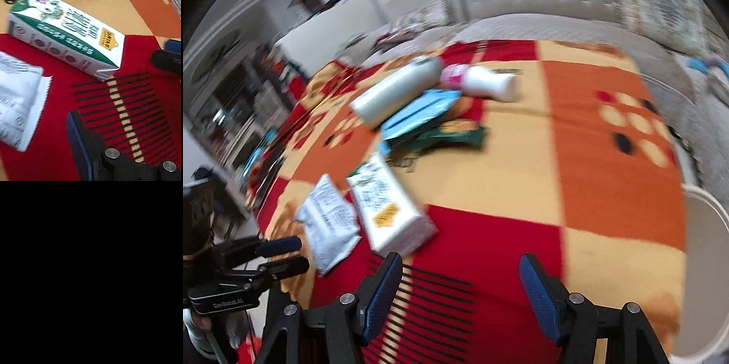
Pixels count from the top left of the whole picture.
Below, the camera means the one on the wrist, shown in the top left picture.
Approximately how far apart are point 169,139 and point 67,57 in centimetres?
16.8

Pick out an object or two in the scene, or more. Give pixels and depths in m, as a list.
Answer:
- carton (67, 33): 0.177 m

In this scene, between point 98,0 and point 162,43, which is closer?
point 98,0

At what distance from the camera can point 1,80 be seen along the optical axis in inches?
5.76

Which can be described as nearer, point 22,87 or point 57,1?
point 22,87

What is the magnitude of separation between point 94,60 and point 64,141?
0.080m

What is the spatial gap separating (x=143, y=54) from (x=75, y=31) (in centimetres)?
13.0

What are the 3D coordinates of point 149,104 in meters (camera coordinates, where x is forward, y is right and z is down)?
(0.246, 0.076, 0.019)

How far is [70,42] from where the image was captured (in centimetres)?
17.9

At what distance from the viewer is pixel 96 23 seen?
0.656 feet

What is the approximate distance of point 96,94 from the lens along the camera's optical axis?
0.698 feet

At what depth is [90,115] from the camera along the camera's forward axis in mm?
201

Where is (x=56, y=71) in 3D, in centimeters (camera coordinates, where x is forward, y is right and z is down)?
(19.9, -3.4, -1.8)

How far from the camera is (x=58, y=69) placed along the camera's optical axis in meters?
0.201

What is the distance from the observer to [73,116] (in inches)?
4.53

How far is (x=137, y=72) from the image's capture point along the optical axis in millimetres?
255

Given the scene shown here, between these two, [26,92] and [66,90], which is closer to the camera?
[26,92]

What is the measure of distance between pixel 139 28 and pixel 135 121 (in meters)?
0.145
